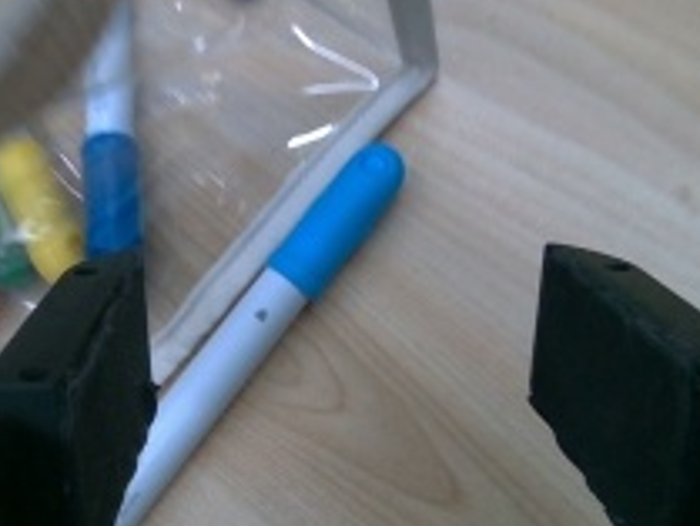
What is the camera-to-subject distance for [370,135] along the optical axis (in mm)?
212

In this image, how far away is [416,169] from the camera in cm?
21.5

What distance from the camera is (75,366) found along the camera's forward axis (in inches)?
2.78

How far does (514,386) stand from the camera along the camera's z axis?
0.20 m

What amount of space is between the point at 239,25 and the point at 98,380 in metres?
0.18

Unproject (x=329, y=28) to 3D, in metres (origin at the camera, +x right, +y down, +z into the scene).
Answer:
(-0.007, -0.075, 0.231)

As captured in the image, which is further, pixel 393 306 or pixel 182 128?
pixel 182 128

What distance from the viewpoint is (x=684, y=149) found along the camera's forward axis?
211 mm

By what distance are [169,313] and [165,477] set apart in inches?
1.81

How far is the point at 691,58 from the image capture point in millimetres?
219

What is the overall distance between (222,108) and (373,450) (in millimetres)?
112

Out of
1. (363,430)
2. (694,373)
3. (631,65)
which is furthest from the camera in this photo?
(631,65)

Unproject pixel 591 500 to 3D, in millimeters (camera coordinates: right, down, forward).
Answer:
(58, 58, 186)

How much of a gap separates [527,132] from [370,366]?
3.23 inches

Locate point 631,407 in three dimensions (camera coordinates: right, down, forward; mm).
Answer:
(31, 16, 83)

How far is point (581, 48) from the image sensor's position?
223 millimetres

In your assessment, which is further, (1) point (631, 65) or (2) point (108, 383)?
(1) point (631, 65)

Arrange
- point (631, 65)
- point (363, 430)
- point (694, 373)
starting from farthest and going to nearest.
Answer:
point (631, 65) → point (363, 430) → point (694, 373)

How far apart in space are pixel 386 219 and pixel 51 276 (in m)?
0.10

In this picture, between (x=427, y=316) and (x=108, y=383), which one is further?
(x=427, y=316)

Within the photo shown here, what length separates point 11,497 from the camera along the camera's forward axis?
6.8 cm

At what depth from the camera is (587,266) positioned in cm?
9.7

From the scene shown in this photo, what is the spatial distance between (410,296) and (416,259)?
0.035 feet
